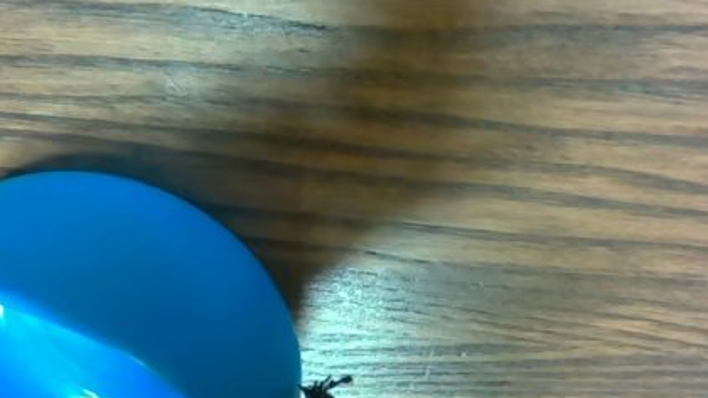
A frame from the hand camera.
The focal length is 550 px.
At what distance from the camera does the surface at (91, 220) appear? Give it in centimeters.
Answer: ~8.1cm
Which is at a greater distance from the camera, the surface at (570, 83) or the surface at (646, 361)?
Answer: the surface at (646, 361)
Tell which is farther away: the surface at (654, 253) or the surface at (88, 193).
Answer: the surface at (654, 253)
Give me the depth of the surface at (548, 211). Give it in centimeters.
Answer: ~10.6cm
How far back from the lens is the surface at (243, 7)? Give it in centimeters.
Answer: ~9.0cm
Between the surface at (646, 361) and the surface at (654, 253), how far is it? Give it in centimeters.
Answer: ~2.8cm
